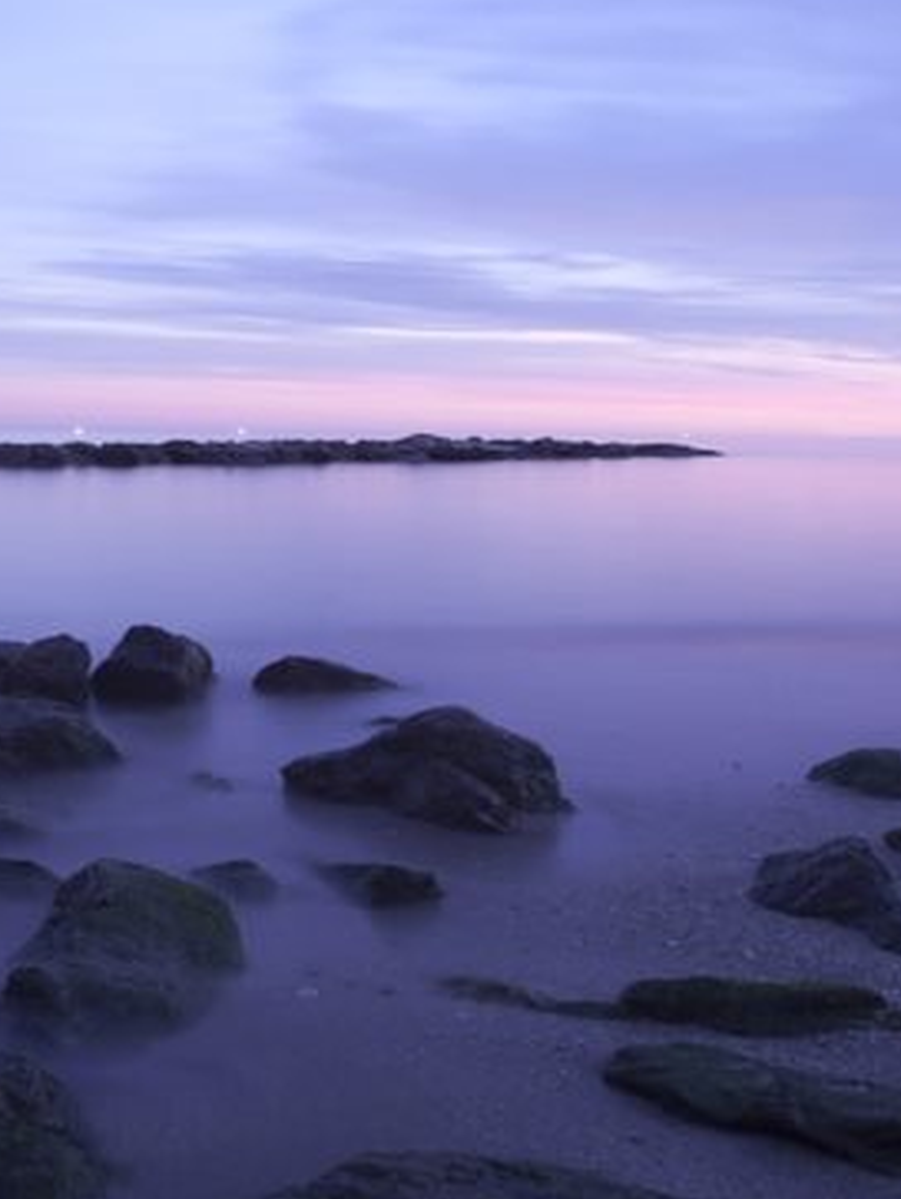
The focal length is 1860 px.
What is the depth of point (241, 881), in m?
6.49
